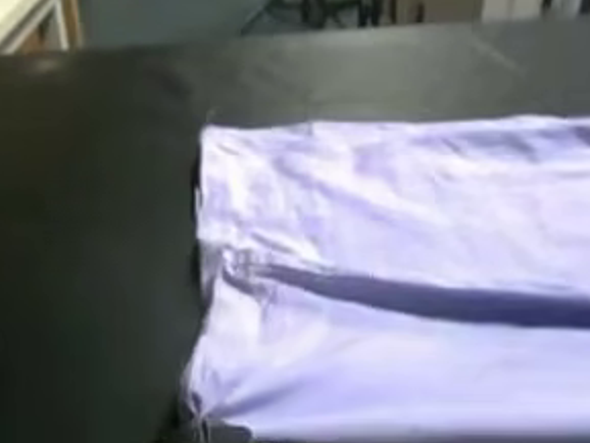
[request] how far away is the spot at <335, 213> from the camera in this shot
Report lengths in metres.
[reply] Depth: 0.367m.
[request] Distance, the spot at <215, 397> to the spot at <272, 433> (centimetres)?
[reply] Roughly 2.6cm in a straight line.
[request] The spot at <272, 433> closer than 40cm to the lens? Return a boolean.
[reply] true
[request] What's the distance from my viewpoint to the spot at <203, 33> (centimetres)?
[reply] That's 352.4cm.
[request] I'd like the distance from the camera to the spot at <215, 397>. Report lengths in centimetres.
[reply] 25.8cm or so.
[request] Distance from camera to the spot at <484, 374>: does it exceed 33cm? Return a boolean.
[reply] false
